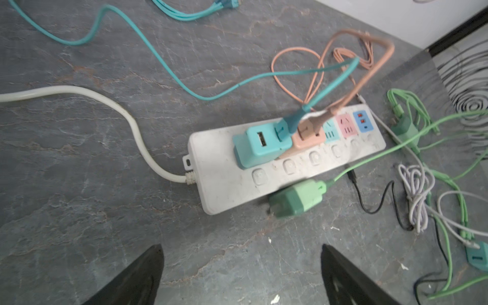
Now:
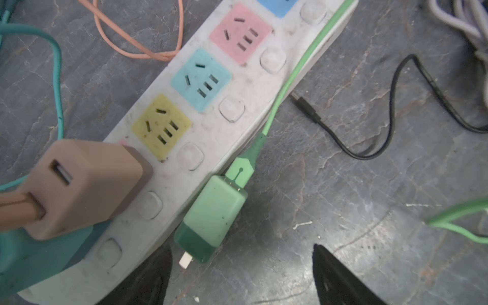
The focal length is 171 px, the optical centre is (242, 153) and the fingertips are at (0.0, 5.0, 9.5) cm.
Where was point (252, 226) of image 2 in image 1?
[312, 215]
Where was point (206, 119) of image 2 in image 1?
[325, 147]
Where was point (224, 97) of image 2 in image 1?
[335, 144]
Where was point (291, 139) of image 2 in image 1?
[340, 183]
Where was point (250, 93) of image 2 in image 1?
[344, 151]
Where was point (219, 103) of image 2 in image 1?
[333, 145]
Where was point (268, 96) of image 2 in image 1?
[350, 157]
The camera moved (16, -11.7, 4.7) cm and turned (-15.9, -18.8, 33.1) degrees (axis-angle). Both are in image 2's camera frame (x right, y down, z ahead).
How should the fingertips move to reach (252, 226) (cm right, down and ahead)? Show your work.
Match in image 1: (312, 215)
Lens distortion: small
Corrected for the turn = (312, 215) rotated by (15.9, 18.8, -33.1) degrees = (400, 100)
Disparity in x = 400 - 252 = 148 px
Pixels from centre = 400 - 242 = 158 px
Depth = (focal length * move right - pixels from centre * move ahead) / disparity = (171 * 16 - 158 * 4.7) / 148 = (2736 - 742.6) / 148 = 1993.4 / 148 = 13.5 cm
Right of the camera: about 0.8 cm
Down from the camera: about 5.4 cm
From the fingertips = (right, down, depth) - fingertips = (0.8, 5.4, 13.5) - (0.0, 5.0, 9.5) = (0.8, 0.4, 4.0) cm
Would closing now pinch that exact spot? no
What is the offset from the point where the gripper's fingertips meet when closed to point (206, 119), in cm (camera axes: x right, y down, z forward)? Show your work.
Match in image 1: (325, 147)
Lens distortion: small
Corrected for the turn = (325, 147) rotated by (15.9, 18.8, -33.1) degrees = (381, 9)
Disparity in x = 381 - 206 = 175 px
Pixels from centre = 381 - 242 = 139 px
Depth = (focal length * move right - pixels from centre * move ahead) / disparity = (171 * 16 - 139 * 4.7) / 175 = (2736 - 653.3) / 175 = 2082.7 / 175 = 11.9 cm
Right of the camera: about -2.5 cm
Down from the camera: about -2.2 cm
From the fingertips = (right, down, depth) - fingertips = (-2.5, -2.2, 11.9) - (0.0, 5.0, 9.5) = (-2.5, -7.2, 2.4) cm
Would closing now pinch that exact spot? no
